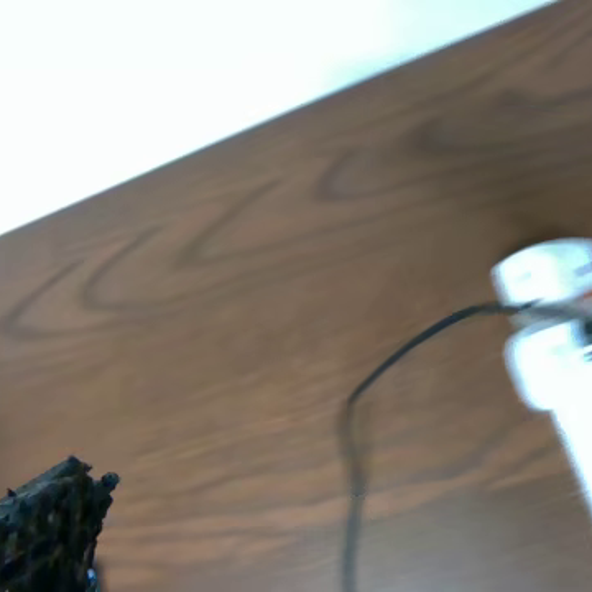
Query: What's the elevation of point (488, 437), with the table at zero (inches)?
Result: 0.0
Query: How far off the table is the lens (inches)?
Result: 15.3
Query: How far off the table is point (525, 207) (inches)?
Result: 0.0
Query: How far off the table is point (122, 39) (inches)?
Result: 5.3
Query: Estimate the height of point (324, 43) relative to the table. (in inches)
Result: 2.2
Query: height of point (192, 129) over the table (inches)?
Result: 1.1
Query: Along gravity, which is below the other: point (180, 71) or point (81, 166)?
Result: point (81, 166)
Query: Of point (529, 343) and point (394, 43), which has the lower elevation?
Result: point (394, 43)
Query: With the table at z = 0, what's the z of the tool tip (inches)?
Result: 11.5
